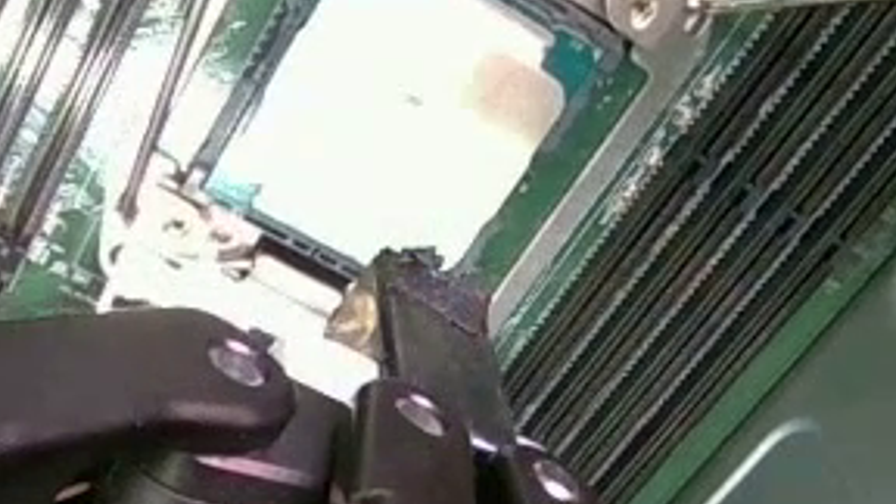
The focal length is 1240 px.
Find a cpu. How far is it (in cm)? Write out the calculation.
Pixel: (387, 113)
Endpoints: (285, 47), (518, 179)
Size in the image = sqrt((518 - 285)^2 + (179 - 47)^2) = 268 px
True size ≈ 4.4 cm
Distance = focal length * true size / size in the image = 1240 * 4.4 / 268 = 20.4 cm
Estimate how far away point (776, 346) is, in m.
0.23
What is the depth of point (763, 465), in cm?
23.2
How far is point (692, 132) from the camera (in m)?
0.21
